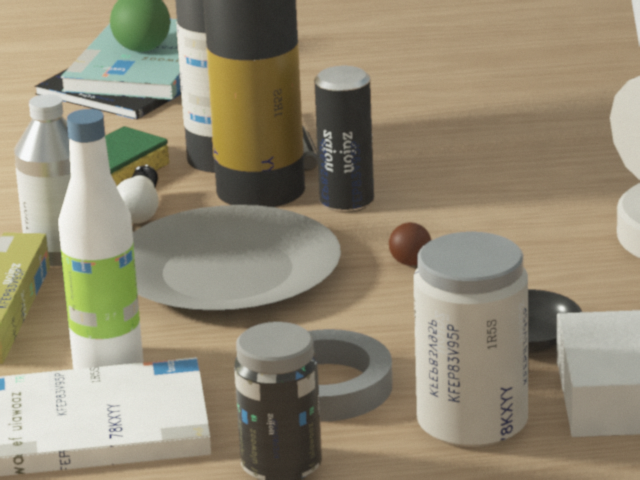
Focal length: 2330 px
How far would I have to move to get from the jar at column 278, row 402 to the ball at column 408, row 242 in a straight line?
Around 0.37 m.

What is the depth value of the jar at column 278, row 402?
About 1.78 m from the camera.

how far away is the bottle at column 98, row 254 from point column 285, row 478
It comes to 0.26 m.

